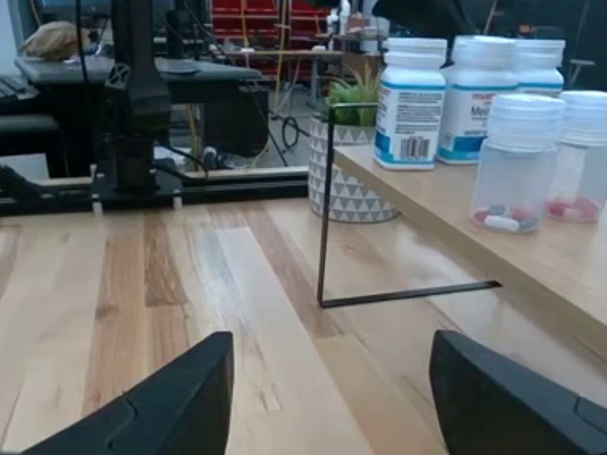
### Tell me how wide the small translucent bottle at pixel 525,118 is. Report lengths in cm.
~3.2 cm

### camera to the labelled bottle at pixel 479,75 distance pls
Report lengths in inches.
~14.2 in

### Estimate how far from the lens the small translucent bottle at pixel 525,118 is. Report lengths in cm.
~23.3 cm

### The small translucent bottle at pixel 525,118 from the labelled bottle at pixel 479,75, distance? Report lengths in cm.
~14.7 cm

